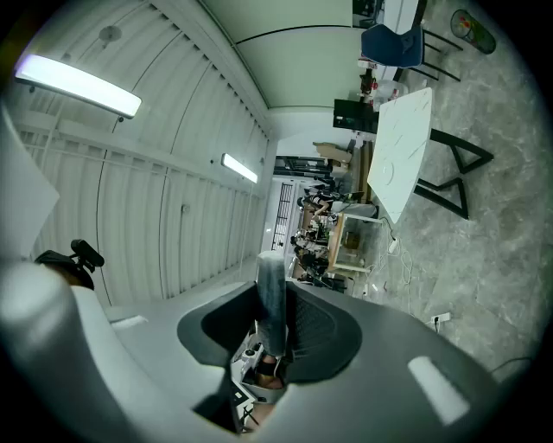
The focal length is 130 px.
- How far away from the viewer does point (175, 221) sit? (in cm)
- It's about 160.4 centimeters away.
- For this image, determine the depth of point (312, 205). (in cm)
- It's 258.1 centimeters away.
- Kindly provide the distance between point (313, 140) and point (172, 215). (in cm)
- Estimated: 430.5 centimeters.
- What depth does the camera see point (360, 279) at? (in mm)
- The depth is 2404 millimeters.
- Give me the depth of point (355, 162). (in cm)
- 327.0 centimeters or so.
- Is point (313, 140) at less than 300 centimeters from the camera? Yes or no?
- No.
